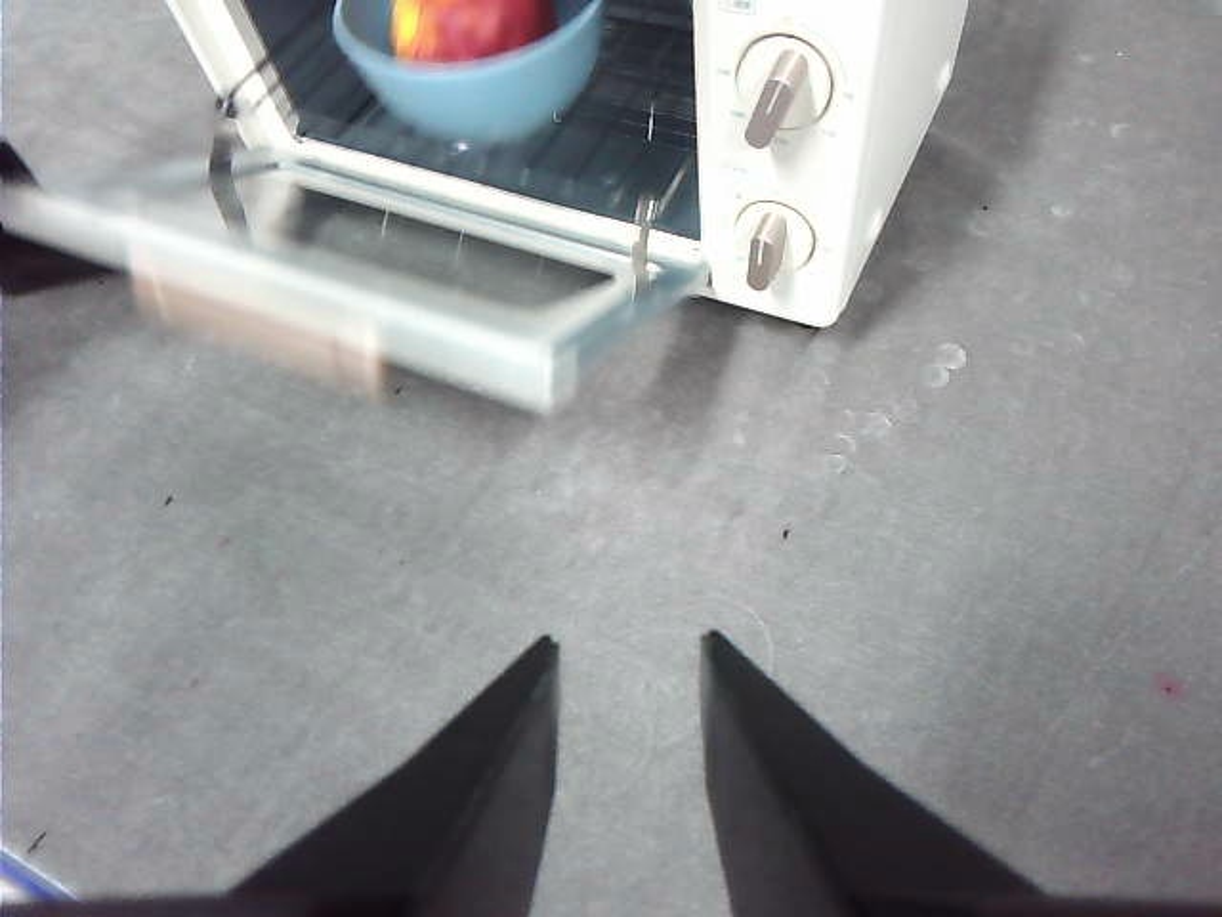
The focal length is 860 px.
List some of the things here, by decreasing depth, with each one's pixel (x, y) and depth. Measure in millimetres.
1. blue bowl: [510, 96]; 398 mm
2. white toaster oven: [741, 153]; 350 mm

